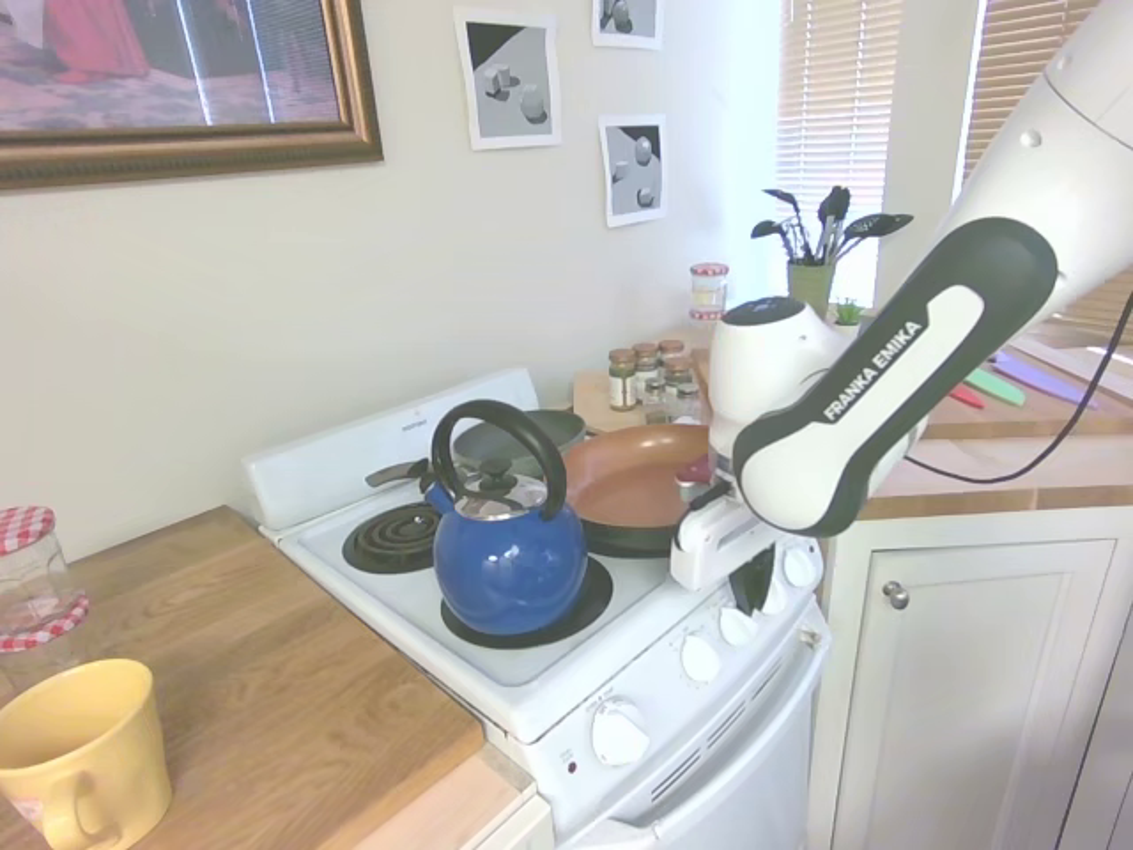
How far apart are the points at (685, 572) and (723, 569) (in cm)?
4.0
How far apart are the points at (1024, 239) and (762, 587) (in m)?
0.457
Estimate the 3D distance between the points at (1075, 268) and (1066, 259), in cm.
0.7
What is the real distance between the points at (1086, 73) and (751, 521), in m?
0.423
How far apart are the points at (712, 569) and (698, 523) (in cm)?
5.4
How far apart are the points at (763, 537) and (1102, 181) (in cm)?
41.3
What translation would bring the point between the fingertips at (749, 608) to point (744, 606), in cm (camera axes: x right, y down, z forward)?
-0.8, -0.4, -0.9
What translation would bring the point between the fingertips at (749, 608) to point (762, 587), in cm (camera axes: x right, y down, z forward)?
0.6, -2.9, -2.5
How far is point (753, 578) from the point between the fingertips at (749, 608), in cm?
6.0
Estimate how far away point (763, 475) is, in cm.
48.5
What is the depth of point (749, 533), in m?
0.661
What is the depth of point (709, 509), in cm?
63.1
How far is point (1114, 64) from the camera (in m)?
0.325
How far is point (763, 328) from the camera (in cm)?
54.9
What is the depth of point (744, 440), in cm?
50.3
